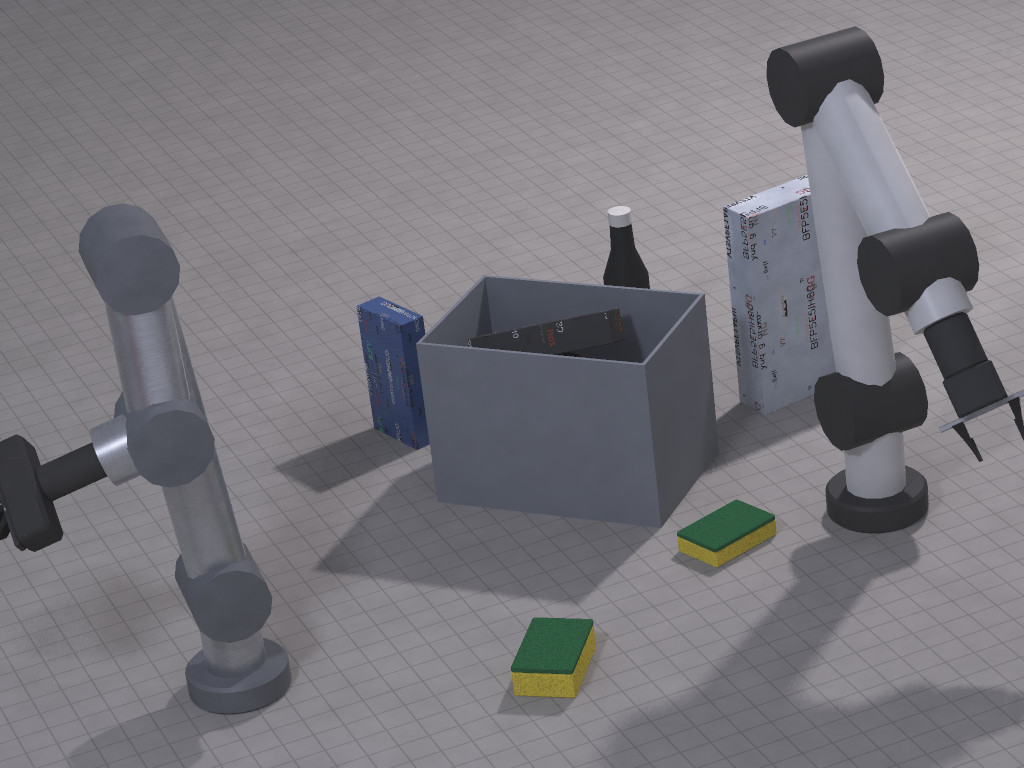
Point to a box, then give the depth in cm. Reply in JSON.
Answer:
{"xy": [394, 370], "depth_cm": 397.4}

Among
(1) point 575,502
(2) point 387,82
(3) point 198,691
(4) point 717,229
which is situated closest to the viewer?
(3) point 198,691

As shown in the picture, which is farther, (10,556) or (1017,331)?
(1017,331)

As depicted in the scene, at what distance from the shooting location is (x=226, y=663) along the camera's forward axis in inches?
136.67

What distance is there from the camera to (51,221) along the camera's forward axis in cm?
483.3

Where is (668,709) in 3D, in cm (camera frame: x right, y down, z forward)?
(17.1, 35.5, 338.6)

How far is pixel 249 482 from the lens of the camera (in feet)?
13.038

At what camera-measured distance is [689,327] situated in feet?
12.385

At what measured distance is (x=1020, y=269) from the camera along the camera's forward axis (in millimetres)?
4290

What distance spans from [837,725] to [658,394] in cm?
54.6

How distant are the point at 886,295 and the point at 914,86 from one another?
1.581 m

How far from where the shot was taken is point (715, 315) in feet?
13.994

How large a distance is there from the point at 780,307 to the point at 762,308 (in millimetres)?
29

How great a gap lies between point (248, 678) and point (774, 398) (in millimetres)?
868

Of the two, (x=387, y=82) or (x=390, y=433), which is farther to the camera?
(x=387, y=82)

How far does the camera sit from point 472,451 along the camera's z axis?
3.813 m

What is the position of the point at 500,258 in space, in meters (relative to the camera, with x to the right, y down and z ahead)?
(-0.017, -0.183, 4.517)

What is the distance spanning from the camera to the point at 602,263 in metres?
4.462
